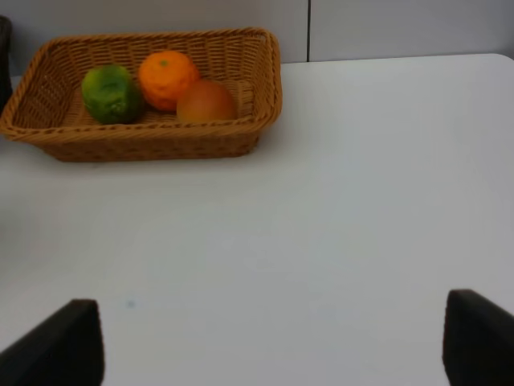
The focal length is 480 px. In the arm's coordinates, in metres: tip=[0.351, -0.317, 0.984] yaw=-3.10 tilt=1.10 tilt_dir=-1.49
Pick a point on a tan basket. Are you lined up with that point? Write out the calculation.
Tan basket: at (145, 139)
Where the gripper would land if lowered vertically: below the image
Error right in the image: about -0.131 m
Error up in the image: about 0.307 m
Image right, in the arm's axes = (cos(yaw), sin(yaw)) = (cos(-3.10), sin(-3.10)) = (-0.999, -0.042)
Image up, in the arm's axes = (-sin(yaw), cos(yaw)) = (0.042, -0.999)
Move = error right * image right + error up * image up = -0.131 * (-0.999, -0.042) + 0.307 * (0.042, -0.999) = (0.144, -0.301) m
Target = tip + move = (0.351, -0.317) + (0.144, -0.301) = (0.495, -0.618) m
Length of the move = sqrt(0.144^2 + (-0.301)^2) = 0.334 m
Lined up (within 0.02 m)? 0.334 >= 0.02, so no
